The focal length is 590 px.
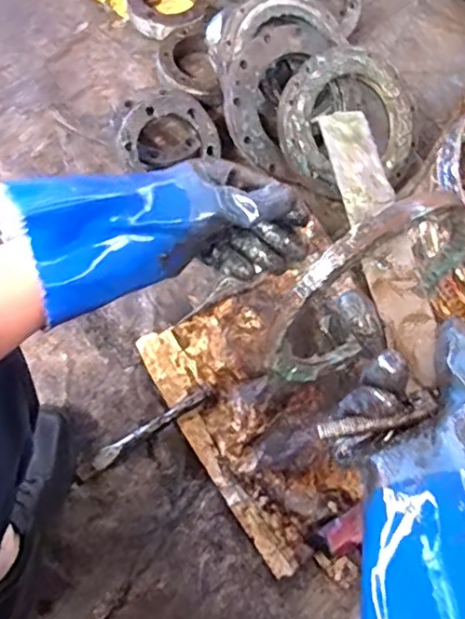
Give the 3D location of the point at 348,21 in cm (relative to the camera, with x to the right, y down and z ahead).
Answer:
(20.9, -51.7, 101.4)

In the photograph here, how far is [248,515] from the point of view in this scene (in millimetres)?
771

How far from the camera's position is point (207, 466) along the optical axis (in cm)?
79.8

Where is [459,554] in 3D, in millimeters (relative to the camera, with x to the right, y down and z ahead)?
(112, 120, 290)

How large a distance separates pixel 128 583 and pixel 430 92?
0.941m

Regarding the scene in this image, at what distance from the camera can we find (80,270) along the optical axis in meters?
0.401

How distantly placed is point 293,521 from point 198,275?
381 millimetres

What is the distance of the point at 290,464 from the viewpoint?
0.782 meters

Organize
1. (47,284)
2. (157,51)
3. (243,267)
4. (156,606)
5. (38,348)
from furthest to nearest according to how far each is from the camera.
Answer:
(157,51) > (38,348) > (156,606) > (243,267) > (47,284)

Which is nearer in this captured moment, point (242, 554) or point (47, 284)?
point (47, 284)

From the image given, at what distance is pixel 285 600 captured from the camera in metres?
0.745

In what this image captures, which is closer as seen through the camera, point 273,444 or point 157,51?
point 273,444

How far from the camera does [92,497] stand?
2.583 feet

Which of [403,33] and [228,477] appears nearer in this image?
[228,477]

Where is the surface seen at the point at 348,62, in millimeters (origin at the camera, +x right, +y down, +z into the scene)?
(183, -391, 898)

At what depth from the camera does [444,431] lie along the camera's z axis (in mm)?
322

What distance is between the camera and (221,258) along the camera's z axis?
0.501 meters

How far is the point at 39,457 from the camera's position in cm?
75.4

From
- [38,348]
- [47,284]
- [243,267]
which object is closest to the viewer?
[47,284]

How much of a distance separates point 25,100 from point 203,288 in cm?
47.6

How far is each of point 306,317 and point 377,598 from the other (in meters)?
0.572

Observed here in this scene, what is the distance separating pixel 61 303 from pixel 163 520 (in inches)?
18.32

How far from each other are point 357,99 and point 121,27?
0.477 metres
